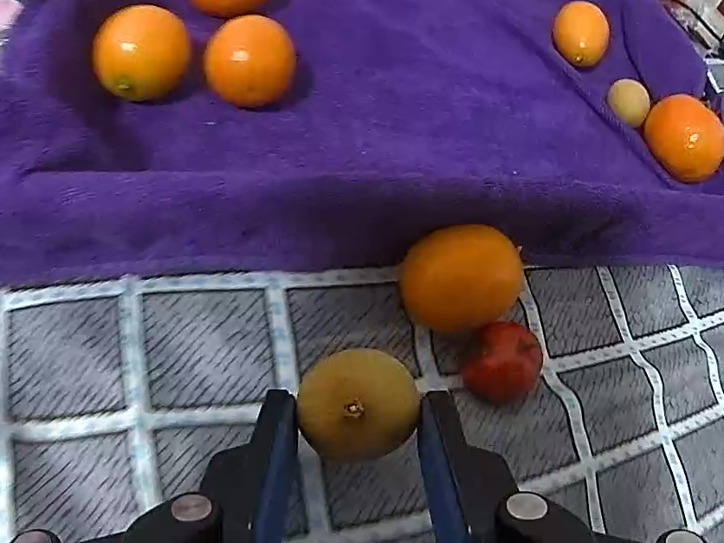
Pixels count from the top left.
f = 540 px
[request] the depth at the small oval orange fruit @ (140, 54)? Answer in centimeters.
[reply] ~15.5 cm
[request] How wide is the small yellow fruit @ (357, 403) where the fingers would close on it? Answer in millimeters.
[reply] ~27 mm
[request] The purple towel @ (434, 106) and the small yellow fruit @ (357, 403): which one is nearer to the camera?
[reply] the small yellow fruit
